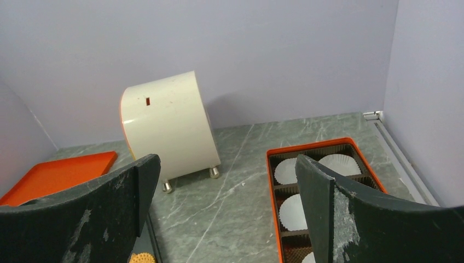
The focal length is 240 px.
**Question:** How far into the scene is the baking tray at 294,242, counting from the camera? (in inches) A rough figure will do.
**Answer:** 16 in

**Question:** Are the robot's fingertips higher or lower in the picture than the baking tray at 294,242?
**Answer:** Higher

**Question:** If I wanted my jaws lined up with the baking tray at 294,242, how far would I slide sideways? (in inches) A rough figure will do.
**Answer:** Right: 4 in

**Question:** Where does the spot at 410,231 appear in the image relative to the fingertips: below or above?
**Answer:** Below

